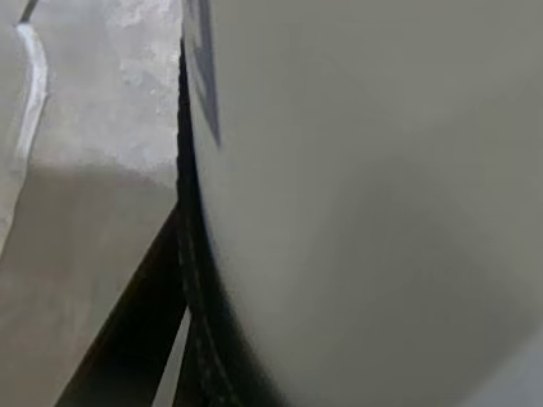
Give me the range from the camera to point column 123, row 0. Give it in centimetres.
Estimated at 32.7 cm.
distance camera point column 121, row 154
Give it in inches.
The camera is 11.7 in from point column 121, row 154.
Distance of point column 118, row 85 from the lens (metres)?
Its depth is about 0.310 m.
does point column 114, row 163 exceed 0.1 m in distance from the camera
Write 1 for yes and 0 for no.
1
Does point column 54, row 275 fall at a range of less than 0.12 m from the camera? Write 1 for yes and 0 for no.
0
